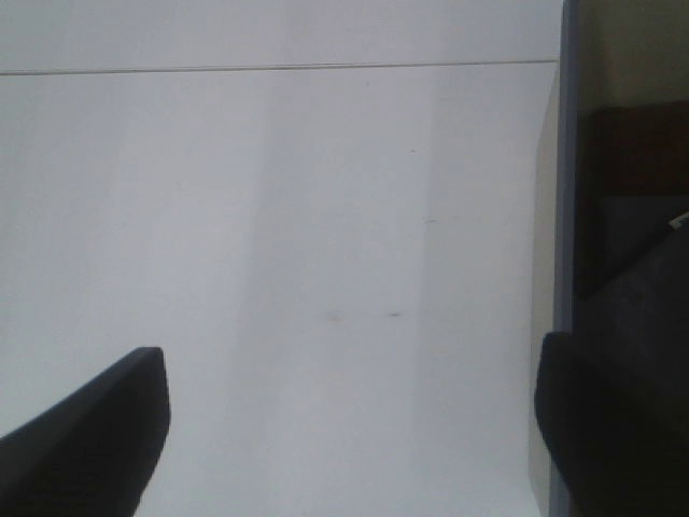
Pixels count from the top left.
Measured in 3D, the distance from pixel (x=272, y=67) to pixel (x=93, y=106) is 7.6 inches.
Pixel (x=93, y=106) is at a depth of 21.9 inches.
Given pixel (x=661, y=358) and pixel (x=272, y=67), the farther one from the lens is pixel (x=272, y=67).
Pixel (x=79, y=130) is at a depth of 21.7 inches.
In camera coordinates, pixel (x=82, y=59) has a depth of 22.5 inches.
